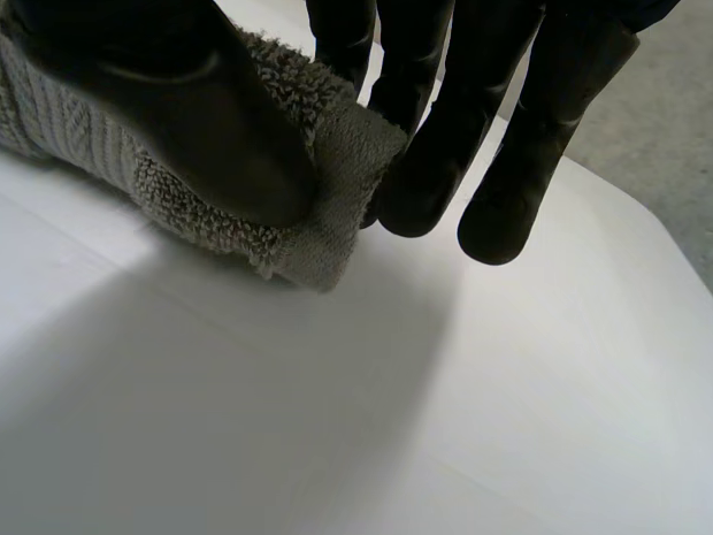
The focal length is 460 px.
Q: camera to pixel x=556, y=186 distance pls
Report lengths in centimetres.
A: 45.0
Q: camera to pixel x=568, y=297 distance pls
Report lengths in centimetres.
A: 25.9
Q: camera to pixel x=294, y=426 distance pls
Report lengths in centimetres.
A: 13.0
